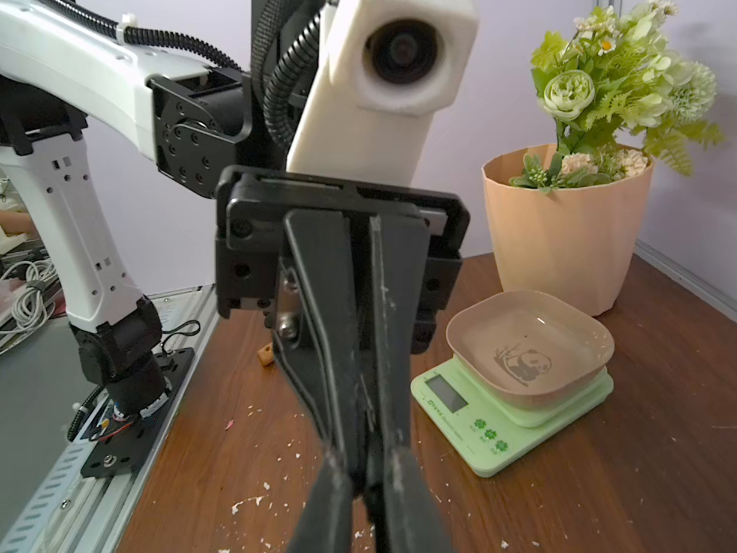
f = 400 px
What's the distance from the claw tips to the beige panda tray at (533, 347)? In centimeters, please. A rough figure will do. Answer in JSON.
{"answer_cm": 40}
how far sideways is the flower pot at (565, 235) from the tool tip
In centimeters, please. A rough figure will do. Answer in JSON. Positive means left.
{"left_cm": -24}
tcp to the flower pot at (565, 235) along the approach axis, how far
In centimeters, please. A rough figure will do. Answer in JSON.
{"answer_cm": 36}
